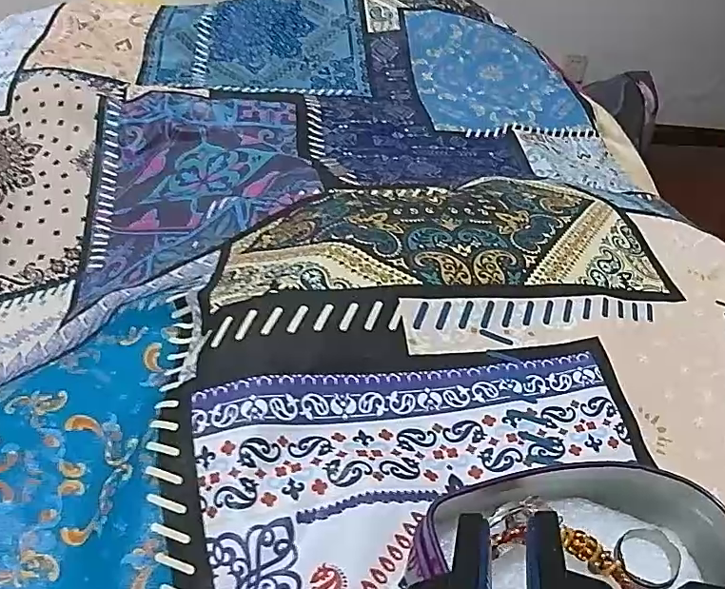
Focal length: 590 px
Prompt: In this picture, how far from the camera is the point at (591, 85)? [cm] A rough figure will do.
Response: 151 centimetres or so.

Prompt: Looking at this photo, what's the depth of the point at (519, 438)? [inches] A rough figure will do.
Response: Approximately 8 inches.

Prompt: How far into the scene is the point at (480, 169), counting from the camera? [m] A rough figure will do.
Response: About 0.55 metres.

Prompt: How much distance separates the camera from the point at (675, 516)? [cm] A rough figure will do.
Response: Roughly 15 centimetres.

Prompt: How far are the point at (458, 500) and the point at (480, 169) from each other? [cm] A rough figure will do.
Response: Best guess: 44 centimetres.

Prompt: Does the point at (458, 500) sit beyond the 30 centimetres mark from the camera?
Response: no

